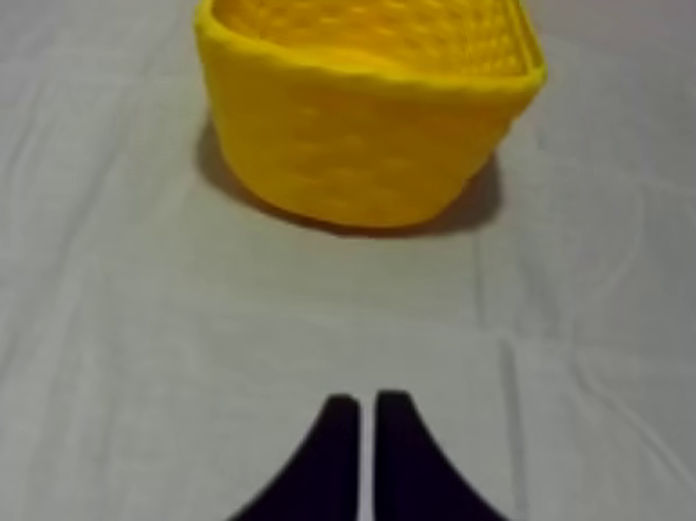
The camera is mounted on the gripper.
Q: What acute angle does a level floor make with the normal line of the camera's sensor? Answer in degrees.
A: 45
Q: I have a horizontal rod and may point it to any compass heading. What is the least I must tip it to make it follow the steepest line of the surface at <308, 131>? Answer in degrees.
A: 80
